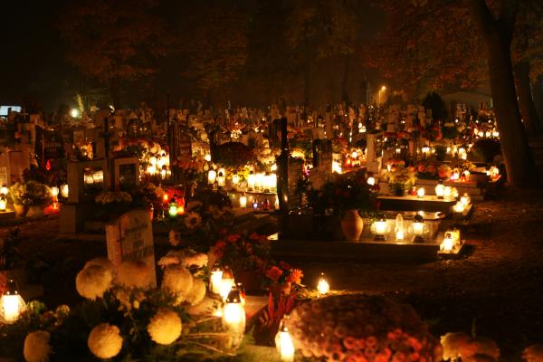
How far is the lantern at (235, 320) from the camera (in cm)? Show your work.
Edges: (232, 287), (236, 346)
Actual span ≈ 32.4 cm
Apparent span = √((236 − 232)² + (346 − 287)²) = 59 px
Focal length ≈ 780 px
Depth = focal length × actual span ÷ apparent span = 780 × 32.4 ÷ 59 = 428.3 cm
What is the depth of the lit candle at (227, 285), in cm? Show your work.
Edges: (228, 268), (223, 300)
Actual span ≈ 22.2 cm
Apparent span = √((228 − 223)² + (300 − 268)²) = 32 px
Depth = focal length × actual span ÷ apparent span = 780 × 22.2 ÷ 32 = 541.1 cm
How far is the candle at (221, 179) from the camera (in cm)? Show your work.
Edges: (221, 170), (221, 187)
Actual span ≈ 25.9 cm
Apparent span = 187 − 170 = 17 px
Depth = focal length × actual span ÷ apparent span = 780 × 25.9 ÷ 17 = 1188.4 cm
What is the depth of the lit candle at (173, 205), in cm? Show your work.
Edges: (172, 197), (173, 217)
Actual span ≈ 24.2 cm
Apparent span = √((173 − 172)² + (217 − 197)²) = 20 px
Depth = focal length × actual span ÷ apparent span = 780 × 24.2 ÷ 20 = 943.8 cm
